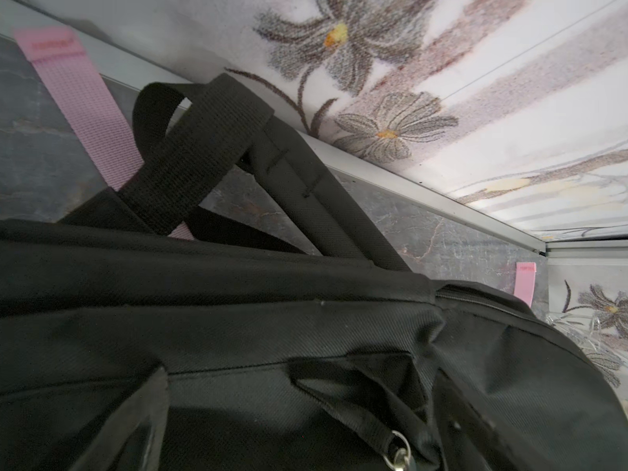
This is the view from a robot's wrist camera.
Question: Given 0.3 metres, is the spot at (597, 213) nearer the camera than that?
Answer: No

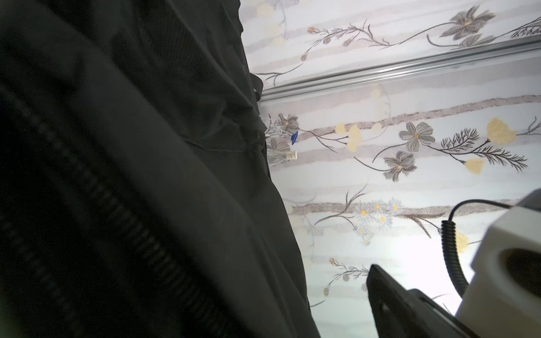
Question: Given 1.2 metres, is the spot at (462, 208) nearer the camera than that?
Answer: Yes

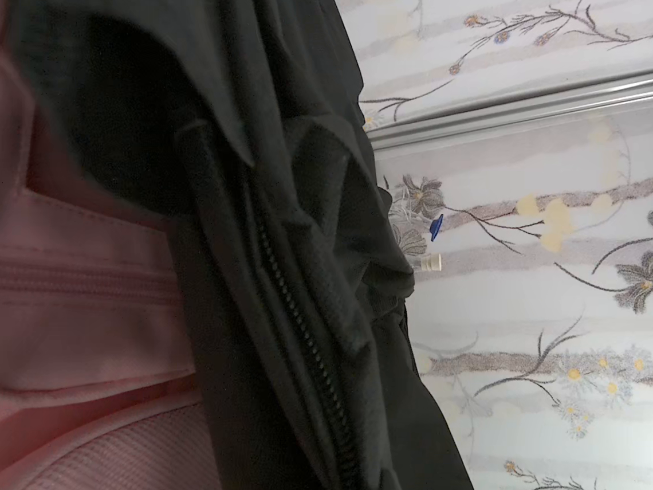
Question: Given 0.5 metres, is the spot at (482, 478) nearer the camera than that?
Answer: No

